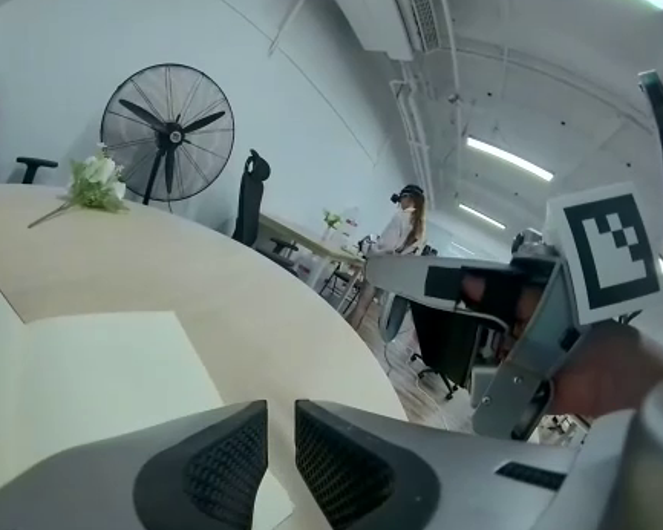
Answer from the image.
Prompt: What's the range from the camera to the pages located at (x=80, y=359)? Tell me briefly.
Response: It's about 105mm away.

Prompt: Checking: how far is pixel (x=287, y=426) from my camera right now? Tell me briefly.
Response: Around 179mm.

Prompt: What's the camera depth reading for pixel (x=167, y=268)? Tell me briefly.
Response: The depth is 319mm.

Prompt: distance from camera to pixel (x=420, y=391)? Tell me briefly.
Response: Depth: 2316mm.

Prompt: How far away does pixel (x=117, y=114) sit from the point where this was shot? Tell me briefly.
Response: Its depth is about 740mm.

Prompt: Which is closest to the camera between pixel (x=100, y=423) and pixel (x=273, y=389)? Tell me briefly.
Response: That would be pixel (x=100, y=423).

